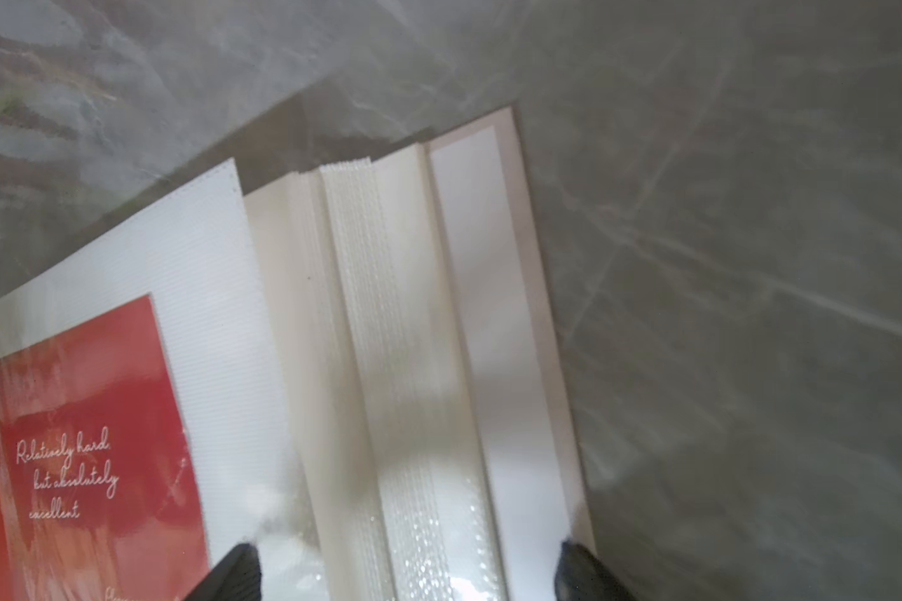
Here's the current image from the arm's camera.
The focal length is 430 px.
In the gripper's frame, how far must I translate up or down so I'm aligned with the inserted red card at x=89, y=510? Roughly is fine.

It's 3 centimeters down in the gripper's frame.

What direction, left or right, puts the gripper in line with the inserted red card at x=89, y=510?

Going by the photo, left.

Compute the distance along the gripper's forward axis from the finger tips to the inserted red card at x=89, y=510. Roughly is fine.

4 centimeters along the approach axis.

